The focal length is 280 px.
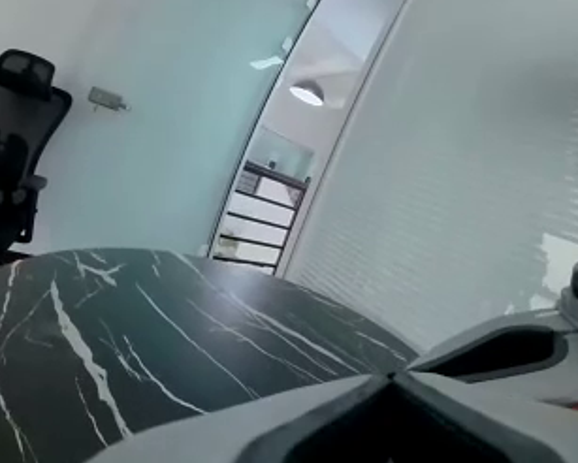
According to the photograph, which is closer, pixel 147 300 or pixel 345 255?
pixel 147 300

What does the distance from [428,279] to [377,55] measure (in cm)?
90.2

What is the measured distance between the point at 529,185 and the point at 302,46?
192.4 centimetres

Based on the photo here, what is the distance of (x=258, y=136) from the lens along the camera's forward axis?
6.290 ft

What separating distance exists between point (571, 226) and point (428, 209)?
358 millimetres

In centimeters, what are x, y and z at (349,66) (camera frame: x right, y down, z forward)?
(39.4, -128.2, 202.0)

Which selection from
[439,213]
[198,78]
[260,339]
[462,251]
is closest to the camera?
[260,339]

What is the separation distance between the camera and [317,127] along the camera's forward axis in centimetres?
212.4

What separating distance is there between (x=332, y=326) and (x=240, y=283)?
0.232 m

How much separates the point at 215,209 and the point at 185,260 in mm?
1234

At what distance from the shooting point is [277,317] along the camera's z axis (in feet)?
1.891

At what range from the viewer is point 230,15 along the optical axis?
1510 mm

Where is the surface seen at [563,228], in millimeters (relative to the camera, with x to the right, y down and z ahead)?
(543, -10, 396)

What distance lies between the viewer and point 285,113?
2.051 m

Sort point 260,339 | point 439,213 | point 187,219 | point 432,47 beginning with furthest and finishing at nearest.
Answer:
point 187,219
point 432,47
point 439,213
point 260,339

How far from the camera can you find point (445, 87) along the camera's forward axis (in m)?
0.712

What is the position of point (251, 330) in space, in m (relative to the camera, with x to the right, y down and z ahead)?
(-0.070, 0.170, 0.502)

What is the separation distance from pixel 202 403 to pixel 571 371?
1.167 ft

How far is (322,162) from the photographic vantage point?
107.0 centimetres

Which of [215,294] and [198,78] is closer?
[215,294]

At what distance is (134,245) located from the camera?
1727 mm

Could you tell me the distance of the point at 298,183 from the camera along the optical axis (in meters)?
2.174

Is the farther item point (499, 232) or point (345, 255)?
point (345, 255)
